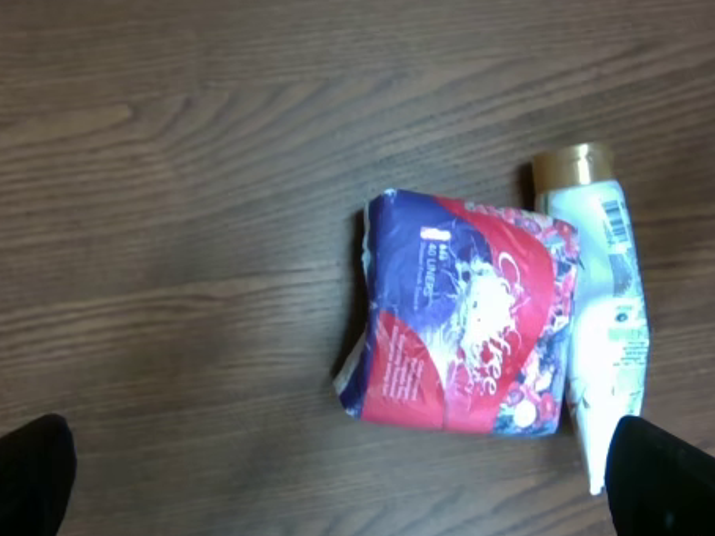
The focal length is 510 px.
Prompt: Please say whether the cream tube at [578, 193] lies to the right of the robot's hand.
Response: yes

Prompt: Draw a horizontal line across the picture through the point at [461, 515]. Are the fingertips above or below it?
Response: above

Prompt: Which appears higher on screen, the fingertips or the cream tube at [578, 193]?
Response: the cream tube at [578, 193]

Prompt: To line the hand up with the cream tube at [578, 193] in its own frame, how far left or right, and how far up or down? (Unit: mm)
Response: right 150, then down 25

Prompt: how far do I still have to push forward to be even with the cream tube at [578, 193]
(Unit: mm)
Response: 228

